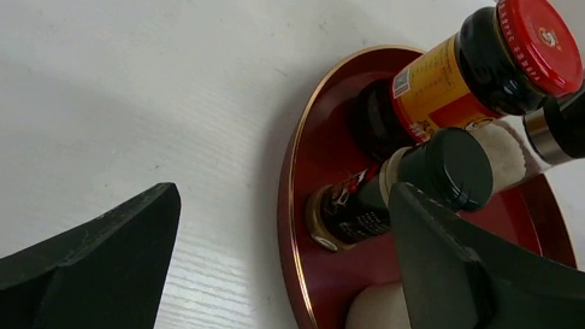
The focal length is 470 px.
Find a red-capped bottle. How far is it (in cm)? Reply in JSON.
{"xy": [513, 57], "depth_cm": 23.8}
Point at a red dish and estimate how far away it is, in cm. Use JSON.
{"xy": [323, 280], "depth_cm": 27.6}
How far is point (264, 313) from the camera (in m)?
0.251
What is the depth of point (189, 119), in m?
0.268
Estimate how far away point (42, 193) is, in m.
0.210
